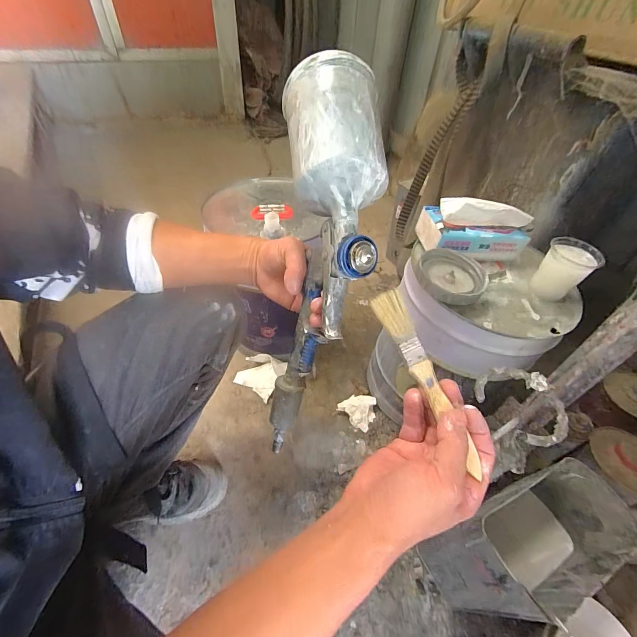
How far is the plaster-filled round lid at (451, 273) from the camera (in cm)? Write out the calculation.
Endpoints: (417, 261), (484, 291)
True span ≈ 11.0 cm
Apparent span = sqrt((484 - 417)^2 + (291 - 261)^2) = 73 px
Focal length ≈ 330 px
Depth = focal length * true span / apparent span = 330 * 11.0 / 73 = 49.7 cm
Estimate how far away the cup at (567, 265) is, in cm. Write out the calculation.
Endpoints: (531, 292), (590, 244)
True span ≈ 11.4 cm
Apparent span = sqrt((590 - 531)^2 + (292 - 244)^2) = 76 px
Depth = focal length * true span / apparent span = 330 * 11.4 / 76 = 49.5 cm
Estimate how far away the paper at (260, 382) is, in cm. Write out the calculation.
Endpoints: (286, 362), (263, 402)
True span ≈ 10.7 cm
Apparent span = sqrt((286 - 263)^2 + (402 - 362)^2) = 46 px
Depth = focal length * true span / apparent span = 330 * 10.7 / 46 = 76.8 cm
